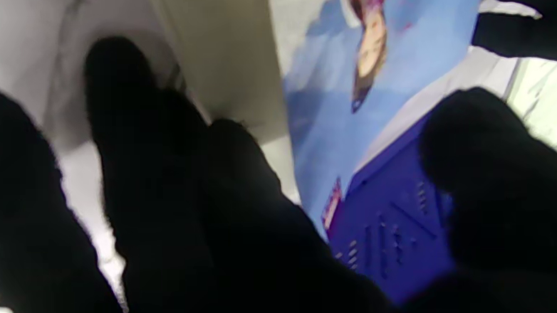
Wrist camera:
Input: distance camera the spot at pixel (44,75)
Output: ~9.3 centimeters
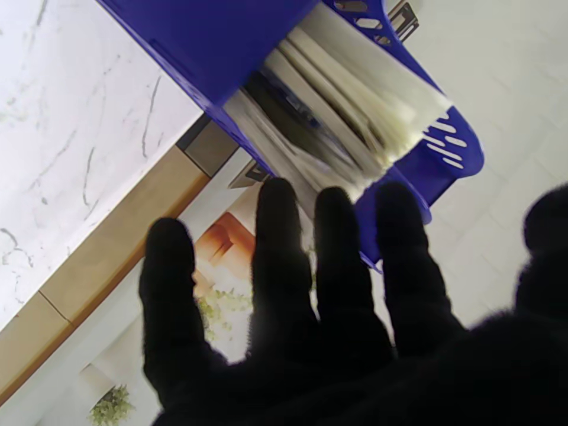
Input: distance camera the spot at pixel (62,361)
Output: ~59.6 centimeters
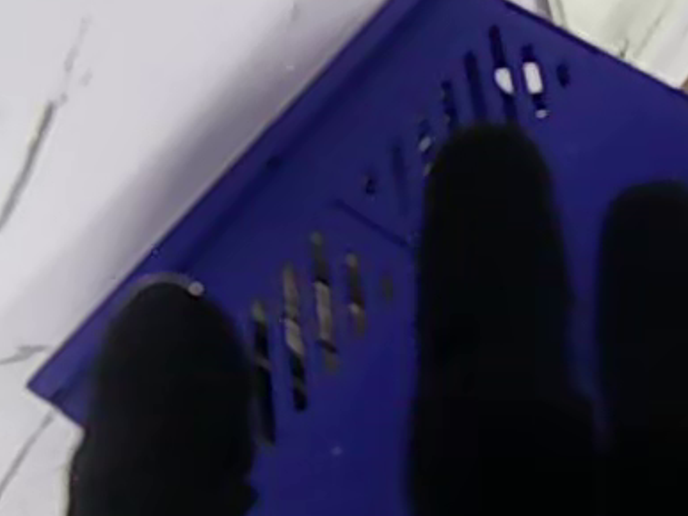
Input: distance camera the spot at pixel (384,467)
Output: ~21.9 centimeters
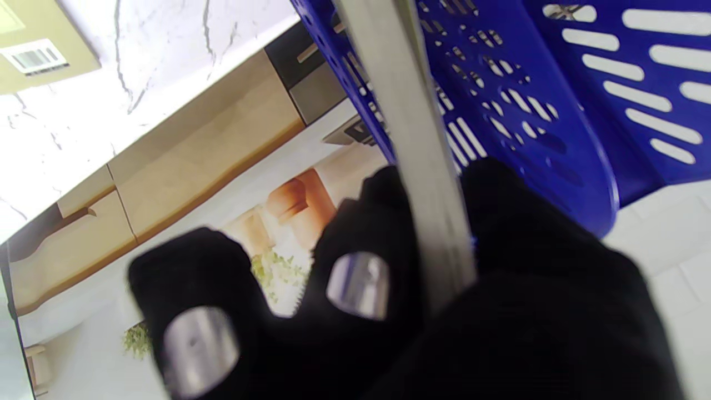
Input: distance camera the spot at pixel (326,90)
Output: ~46.3 centimeters
